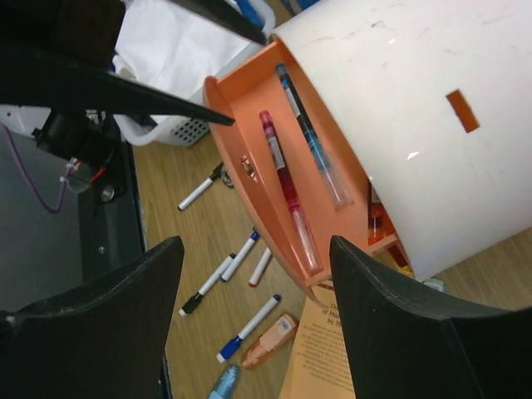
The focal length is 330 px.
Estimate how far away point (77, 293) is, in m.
0.086
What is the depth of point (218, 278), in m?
0.458
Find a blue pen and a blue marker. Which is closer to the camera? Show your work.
Blue pen: at (327, 170), depth ≈ 24.0 cm
Blue marker: at (231, 347), depth ≈ 41.0 cm
Comparison: 24.0 < 41.0
Closer: blue pen
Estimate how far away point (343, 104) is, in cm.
17.6
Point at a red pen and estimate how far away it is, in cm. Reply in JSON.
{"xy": [312, 266], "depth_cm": 22.0}
